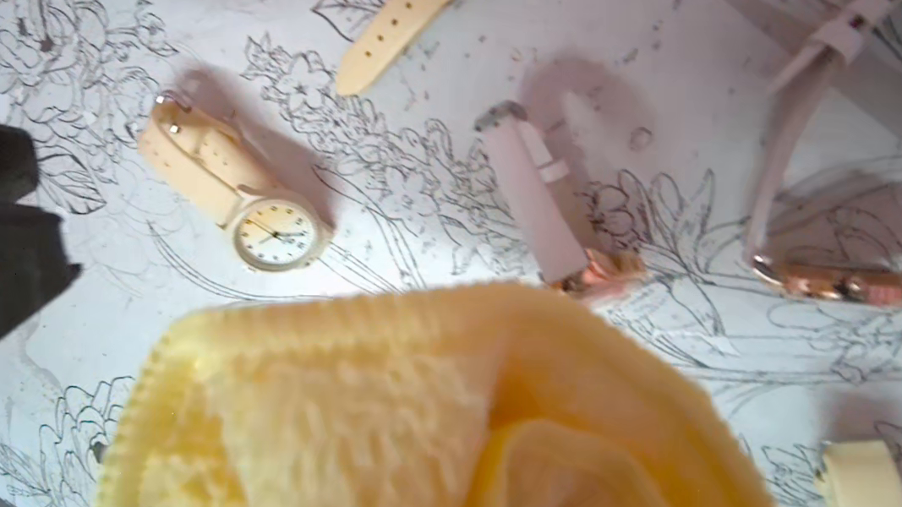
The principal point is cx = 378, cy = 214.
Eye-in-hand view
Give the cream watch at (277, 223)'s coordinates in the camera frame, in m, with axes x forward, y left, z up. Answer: 0.201, 0.033, -0.006
